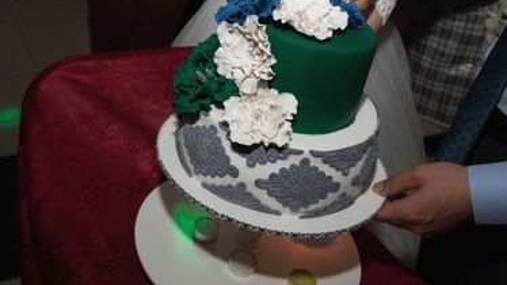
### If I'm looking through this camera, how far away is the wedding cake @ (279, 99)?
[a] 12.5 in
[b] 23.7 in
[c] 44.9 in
[c]

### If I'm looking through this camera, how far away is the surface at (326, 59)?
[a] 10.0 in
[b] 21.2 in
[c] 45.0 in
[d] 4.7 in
[c]

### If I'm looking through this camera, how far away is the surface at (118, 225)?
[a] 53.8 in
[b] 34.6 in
[a]

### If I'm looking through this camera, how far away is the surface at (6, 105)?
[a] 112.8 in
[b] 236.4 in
[a]

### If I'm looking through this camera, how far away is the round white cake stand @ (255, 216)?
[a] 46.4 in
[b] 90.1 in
[a]

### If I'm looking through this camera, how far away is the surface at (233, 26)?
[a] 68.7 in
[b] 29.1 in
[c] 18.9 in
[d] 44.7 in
[d]

